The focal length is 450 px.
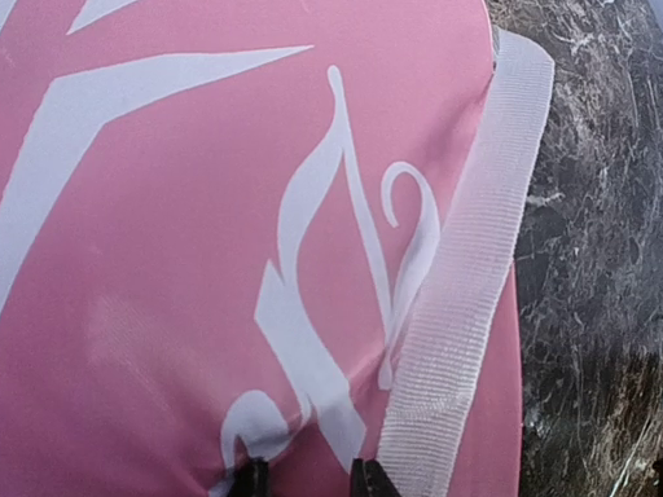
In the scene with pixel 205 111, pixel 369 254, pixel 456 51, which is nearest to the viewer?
pixel 205 111

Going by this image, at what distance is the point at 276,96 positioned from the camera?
11.0 cm

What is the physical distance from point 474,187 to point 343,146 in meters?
0.050

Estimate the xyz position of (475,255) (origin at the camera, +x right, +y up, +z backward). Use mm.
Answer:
(45, -2, -133)

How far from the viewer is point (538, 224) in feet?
0.553

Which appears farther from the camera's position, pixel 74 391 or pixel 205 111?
pixel 205 111

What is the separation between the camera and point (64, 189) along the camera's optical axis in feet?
0.261

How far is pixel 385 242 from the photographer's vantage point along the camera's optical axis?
0.403ft

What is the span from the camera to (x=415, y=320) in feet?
0.407

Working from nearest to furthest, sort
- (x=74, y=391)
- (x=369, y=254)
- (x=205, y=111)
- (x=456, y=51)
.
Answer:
(x=74, y=391), (x=205, y=111), (x=369, y=254), (x=456, y=51)

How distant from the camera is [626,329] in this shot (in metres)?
0.215

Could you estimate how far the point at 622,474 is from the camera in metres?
0.221

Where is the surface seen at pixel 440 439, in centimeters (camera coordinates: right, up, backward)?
(3.0, -5.2, -11.1)

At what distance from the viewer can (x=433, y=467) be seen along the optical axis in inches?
4.30

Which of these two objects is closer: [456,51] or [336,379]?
[336,379]

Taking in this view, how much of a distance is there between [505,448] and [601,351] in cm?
9.0

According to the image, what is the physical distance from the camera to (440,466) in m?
0.110

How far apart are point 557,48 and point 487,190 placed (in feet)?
0.388

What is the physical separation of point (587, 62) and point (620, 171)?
6.6 centimetres

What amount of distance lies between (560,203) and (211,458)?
0.559ft

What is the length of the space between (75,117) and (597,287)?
0.225 m

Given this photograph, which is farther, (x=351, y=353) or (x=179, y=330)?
(x=351, y=353)

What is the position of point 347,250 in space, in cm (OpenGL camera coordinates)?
(0.4, -0.1, -11.7)
